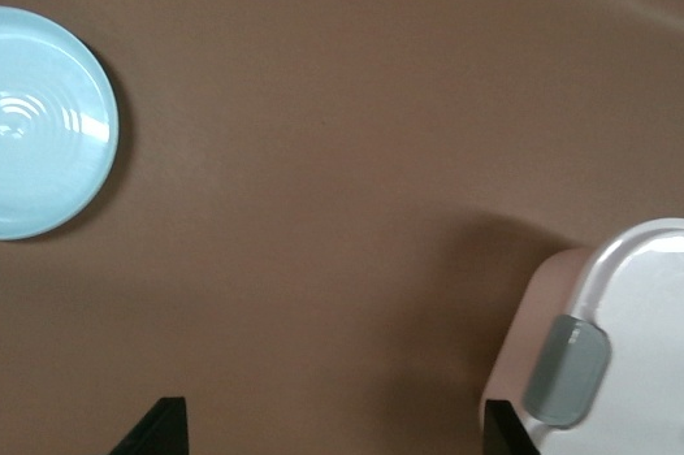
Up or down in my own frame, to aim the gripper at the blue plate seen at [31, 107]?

up

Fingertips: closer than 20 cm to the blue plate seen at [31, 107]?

no

